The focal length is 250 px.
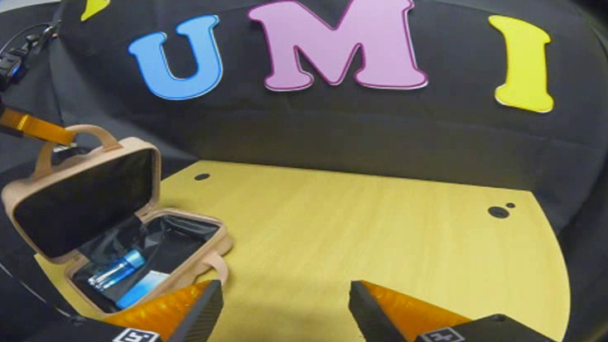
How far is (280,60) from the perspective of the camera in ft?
1.803

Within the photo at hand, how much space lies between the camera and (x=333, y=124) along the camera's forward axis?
0.629m

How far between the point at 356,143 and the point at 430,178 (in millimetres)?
235

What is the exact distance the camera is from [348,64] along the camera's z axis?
20.10 inches

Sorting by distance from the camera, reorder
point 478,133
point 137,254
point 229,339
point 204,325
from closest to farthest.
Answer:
1. point 204,325
2. point 229,339
3. point 137,254
4. point 478,133

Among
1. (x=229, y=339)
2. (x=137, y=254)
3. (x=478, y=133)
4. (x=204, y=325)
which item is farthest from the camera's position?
(x=478, y=133)

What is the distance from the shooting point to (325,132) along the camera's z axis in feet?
2.135

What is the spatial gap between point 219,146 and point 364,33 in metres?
0.589

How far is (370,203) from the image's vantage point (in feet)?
1.846

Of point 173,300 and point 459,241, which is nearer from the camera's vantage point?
point 173,300

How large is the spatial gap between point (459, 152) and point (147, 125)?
100.3 cm

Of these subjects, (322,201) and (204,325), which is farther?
(322,201)

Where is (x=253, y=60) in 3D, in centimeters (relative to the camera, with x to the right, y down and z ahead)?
(-11.6, -32.2, 56.5)

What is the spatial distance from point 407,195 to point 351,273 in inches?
12.08

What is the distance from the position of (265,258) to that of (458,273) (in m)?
0.353

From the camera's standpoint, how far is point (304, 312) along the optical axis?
0.297 m

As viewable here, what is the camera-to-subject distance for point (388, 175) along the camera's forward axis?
672 mm

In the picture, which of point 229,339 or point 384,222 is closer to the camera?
point 229,339

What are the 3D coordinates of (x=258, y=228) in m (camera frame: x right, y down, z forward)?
(-0.094, 0.137, 0.508)

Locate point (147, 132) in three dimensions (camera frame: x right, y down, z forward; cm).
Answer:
(-57.0, -18.5, 78.3)

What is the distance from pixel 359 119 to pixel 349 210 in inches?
9.94

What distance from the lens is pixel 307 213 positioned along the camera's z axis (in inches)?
21.71

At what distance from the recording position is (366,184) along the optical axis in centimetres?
64.8
